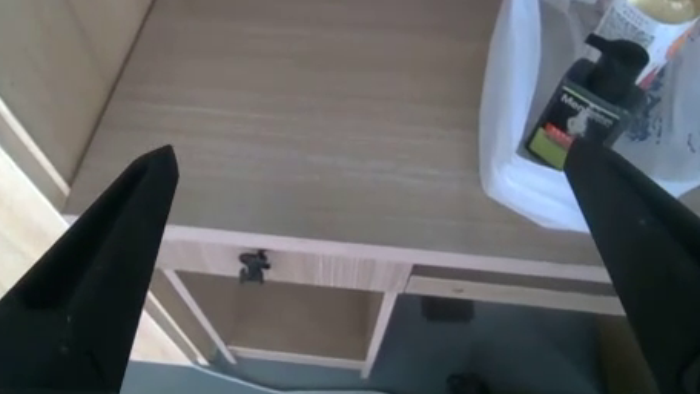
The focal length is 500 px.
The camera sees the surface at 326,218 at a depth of 0.428m.
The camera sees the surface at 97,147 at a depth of 0.452m.
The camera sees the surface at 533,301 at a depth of 0.542m.
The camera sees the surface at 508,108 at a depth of 0.384m.
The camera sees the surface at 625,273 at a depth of 0.110m.
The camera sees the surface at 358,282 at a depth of 0.534m.
